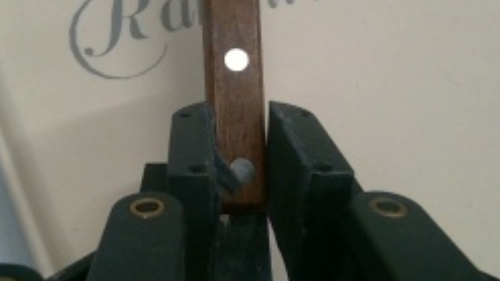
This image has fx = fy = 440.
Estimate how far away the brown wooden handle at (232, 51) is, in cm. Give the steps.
True span ≈ 1.2 cm
Edges: (205, 53), (260, 50)
Span in pixels = √((260 - 205)² + (53 - 50)²) = 55 px
Distance from the camera = focal length × true span / span in pixels = 440 × 1.2 / 55 = 9.6 cm
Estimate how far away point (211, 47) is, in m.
0.097
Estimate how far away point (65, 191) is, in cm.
11.3
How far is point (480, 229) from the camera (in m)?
0.150
